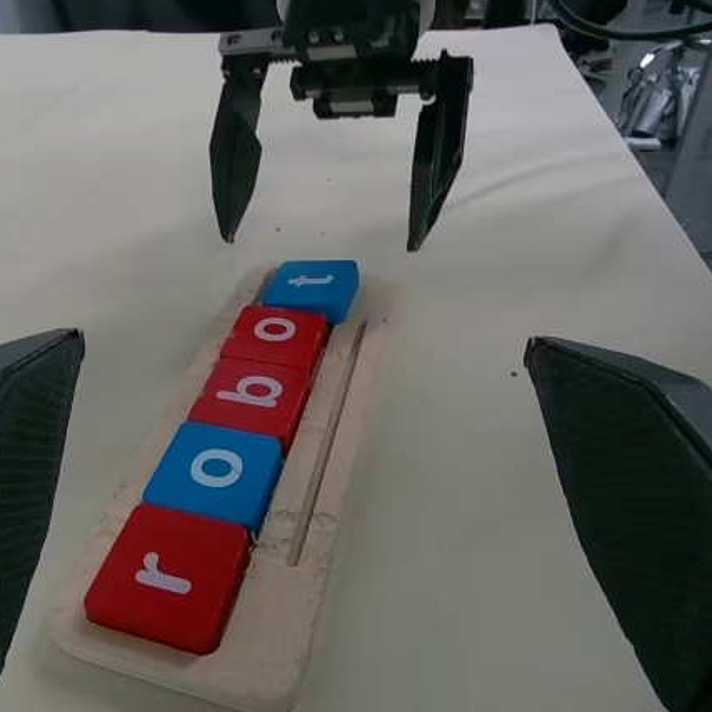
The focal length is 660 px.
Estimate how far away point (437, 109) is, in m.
0.258
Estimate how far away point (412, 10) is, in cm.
24.0
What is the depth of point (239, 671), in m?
0.129
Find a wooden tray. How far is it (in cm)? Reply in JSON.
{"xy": [254, 671], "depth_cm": 12.9}
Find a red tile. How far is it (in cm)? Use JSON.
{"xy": [165, 586], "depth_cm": 14.1}
